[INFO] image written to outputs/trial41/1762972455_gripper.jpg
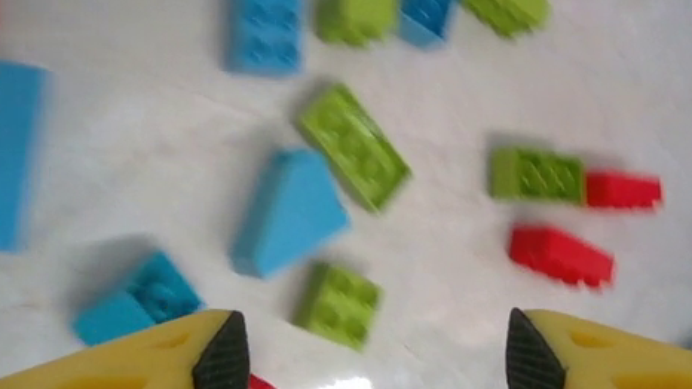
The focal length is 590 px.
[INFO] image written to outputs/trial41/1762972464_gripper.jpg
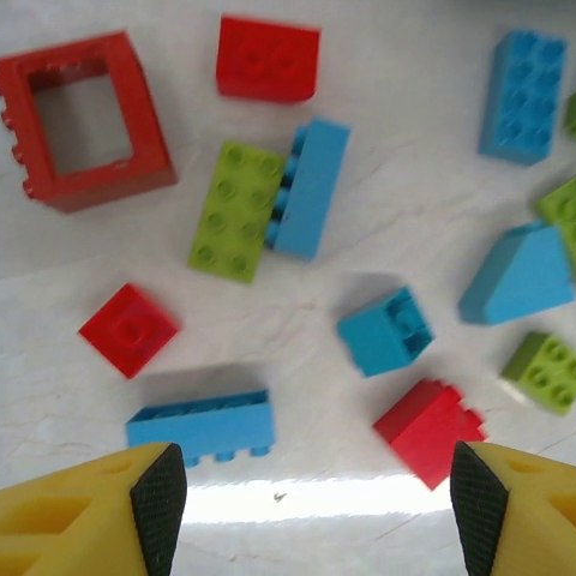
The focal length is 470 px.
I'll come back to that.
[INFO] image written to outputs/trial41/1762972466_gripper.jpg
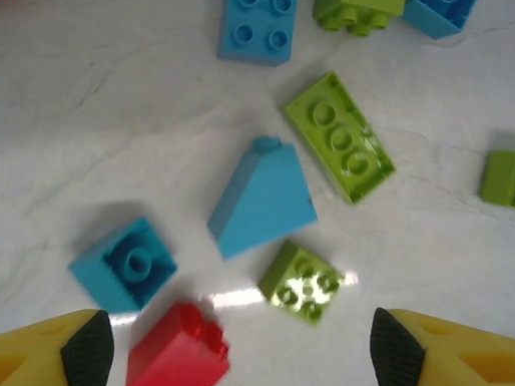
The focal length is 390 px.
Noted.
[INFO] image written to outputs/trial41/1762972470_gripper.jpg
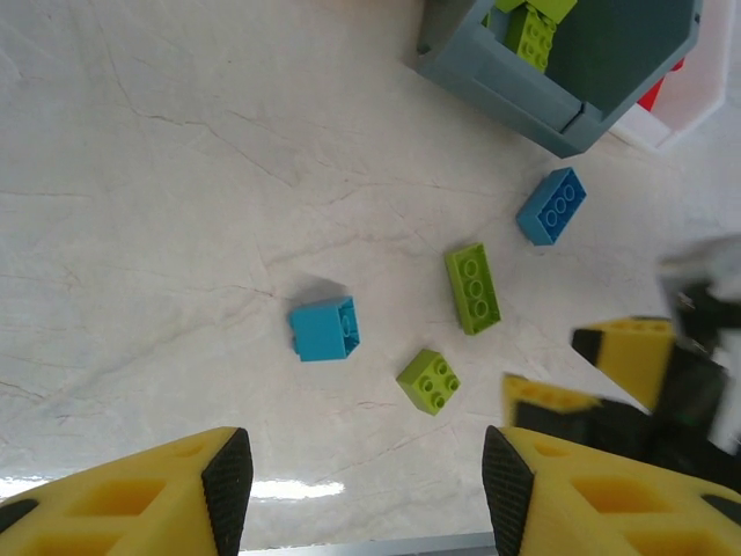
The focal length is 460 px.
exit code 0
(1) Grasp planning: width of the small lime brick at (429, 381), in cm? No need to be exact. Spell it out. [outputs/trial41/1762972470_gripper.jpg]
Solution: four centimetres
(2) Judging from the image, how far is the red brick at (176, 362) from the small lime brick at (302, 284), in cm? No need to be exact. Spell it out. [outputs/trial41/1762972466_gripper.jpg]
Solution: seven centimetres
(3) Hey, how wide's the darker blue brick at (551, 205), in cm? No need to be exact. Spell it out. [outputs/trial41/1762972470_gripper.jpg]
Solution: four centimetres
